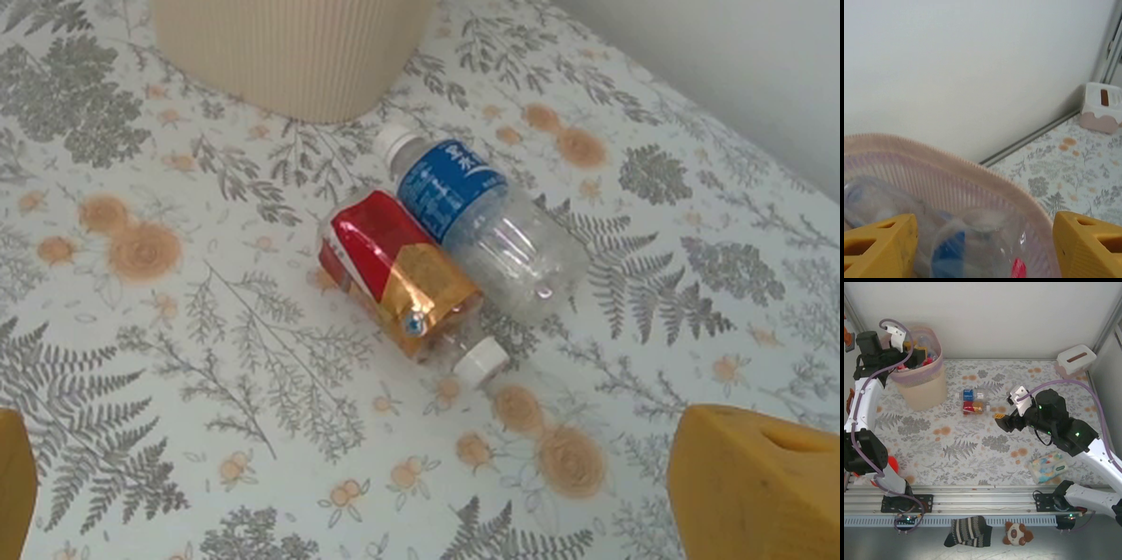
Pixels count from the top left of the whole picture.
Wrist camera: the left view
To reach the red-and-gold-labelled bottle at pixel <405, 280>, the hand has to go right.
